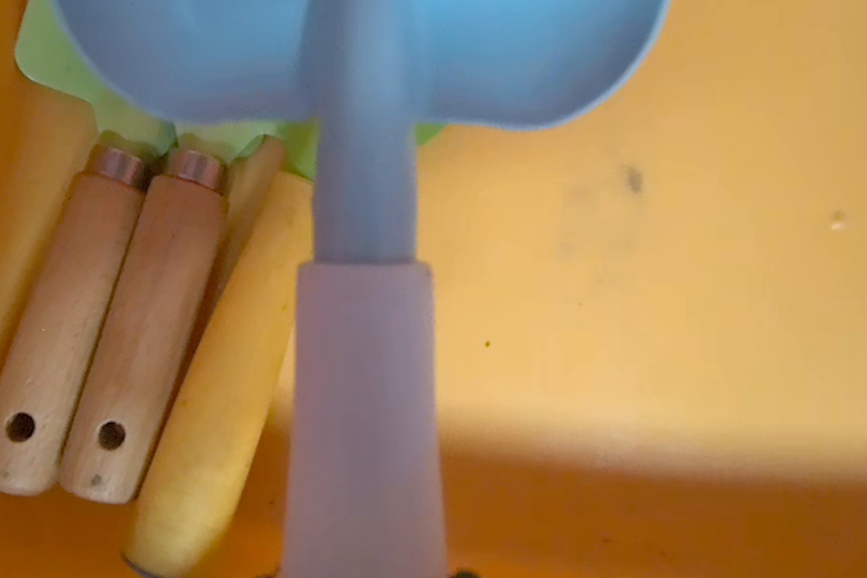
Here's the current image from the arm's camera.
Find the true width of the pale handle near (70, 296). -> 0.019 m
